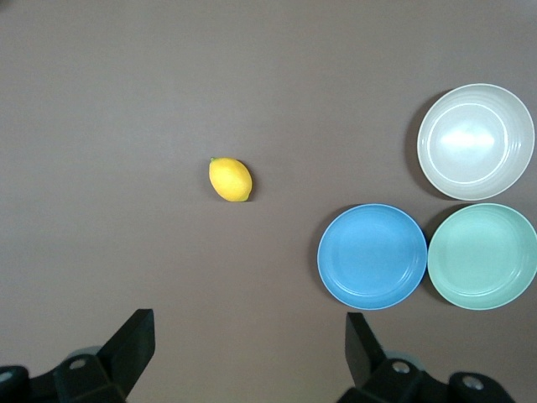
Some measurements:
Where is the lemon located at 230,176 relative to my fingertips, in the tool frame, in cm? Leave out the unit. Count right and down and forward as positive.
(-5.5, -7.6, 35.9)
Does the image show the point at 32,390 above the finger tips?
Nope
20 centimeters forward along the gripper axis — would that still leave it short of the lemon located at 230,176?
Yep
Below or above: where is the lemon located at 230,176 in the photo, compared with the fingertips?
Above
